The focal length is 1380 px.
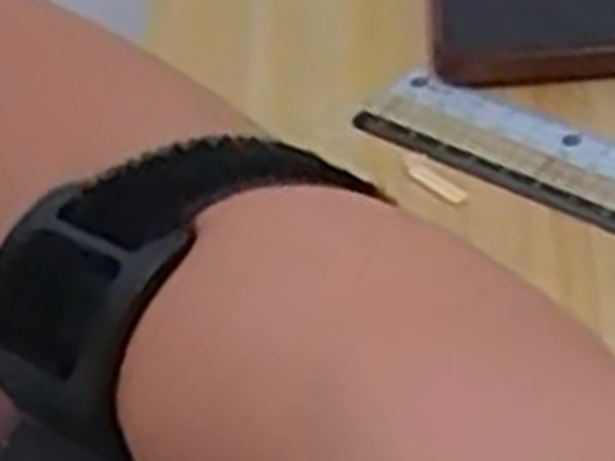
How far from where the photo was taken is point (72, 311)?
8.52 inches

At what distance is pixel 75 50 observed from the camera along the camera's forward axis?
285 millimetres

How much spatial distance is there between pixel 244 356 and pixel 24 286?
0.167 feet

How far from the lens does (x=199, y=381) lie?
0.19 m

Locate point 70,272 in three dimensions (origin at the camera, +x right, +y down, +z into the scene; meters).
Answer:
(-0.036, 0.007, 0.219)

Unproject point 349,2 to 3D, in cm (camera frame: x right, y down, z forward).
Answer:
(1.3, -6.8, 42.3)

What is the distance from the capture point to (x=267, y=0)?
43.8 centimetres

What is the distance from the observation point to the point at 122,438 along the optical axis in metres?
0.21

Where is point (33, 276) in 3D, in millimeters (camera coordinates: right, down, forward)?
(-43, 7, 225)

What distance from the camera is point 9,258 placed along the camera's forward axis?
0.23 m

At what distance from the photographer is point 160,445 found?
20.4 cm

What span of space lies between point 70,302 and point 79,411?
0.66 inches

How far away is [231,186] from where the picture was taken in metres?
0.22

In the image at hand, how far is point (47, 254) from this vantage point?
8.88 inches
